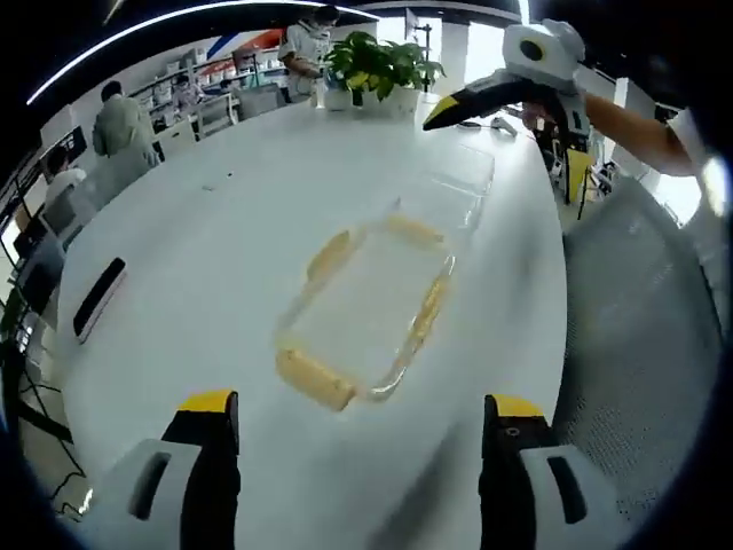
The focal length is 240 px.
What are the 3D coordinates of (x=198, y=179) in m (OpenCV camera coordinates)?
(-0.354, -0.222, 0.397)

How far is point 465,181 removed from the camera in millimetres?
353

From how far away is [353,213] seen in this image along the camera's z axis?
28.5cm

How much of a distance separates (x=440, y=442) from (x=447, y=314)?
106mm

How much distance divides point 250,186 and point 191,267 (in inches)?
7.12

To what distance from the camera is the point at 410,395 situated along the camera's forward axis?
157 millimetres

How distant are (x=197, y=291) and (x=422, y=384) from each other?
0.23 metres

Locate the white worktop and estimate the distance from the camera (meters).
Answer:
(206,246), 0.256 meters

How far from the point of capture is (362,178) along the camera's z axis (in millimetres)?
346

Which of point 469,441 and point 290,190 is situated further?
point 290,190

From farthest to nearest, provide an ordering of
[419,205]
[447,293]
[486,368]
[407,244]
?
[419,205] → [407,244] → [447,293] → [486,368]

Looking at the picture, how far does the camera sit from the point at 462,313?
198 mm

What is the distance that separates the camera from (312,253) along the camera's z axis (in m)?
0.24

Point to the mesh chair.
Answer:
(641, 344)

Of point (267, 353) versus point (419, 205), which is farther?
point (419, 205)

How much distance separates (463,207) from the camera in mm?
300

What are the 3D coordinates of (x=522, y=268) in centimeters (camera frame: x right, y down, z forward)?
(18.0, -1.6, 23.2)

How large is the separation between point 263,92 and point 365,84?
7.176ft

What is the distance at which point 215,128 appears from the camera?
2.13 m
